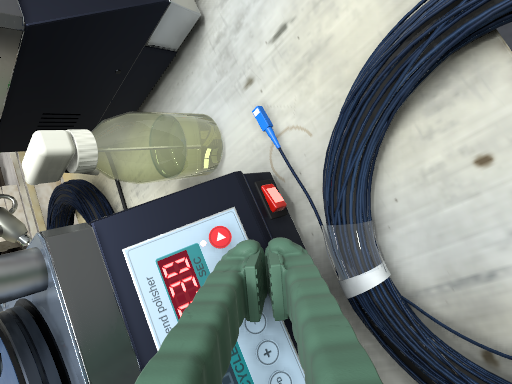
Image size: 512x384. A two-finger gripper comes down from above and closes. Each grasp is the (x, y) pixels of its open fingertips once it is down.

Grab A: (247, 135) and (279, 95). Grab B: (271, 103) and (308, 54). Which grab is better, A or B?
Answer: A

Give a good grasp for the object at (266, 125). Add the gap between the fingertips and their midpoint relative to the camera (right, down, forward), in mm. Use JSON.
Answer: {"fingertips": [[252, 143], [284, 101]], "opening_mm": 53, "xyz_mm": [11, -62, 317]}

